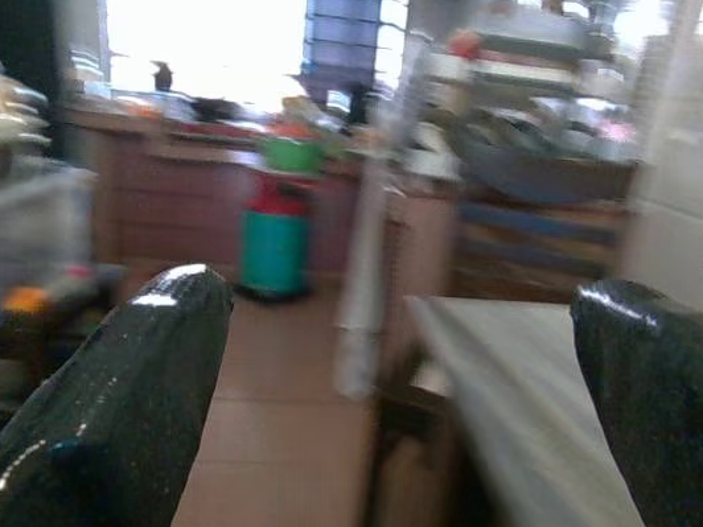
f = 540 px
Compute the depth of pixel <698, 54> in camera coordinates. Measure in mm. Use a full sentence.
The distance between the lens and pixel <698, 54> is 1056 mm.
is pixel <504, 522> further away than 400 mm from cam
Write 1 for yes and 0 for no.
0
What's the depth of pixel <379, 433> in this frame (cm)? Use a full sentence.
In camera coordinates, pixel <379, 433> has a depth of 89.3 cm.
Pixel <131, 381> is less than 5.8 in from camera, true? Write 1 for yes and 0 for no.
1
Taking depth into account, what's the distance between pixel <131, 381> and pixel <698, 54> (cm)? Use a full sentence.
The estimated distance from pixel <698, 54> to pixel <131, 381> is 129.4 cm.
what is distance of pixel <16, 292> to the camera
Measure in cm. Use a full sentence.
The camera is separated from pixel <16, 292> by 104.3 cm.
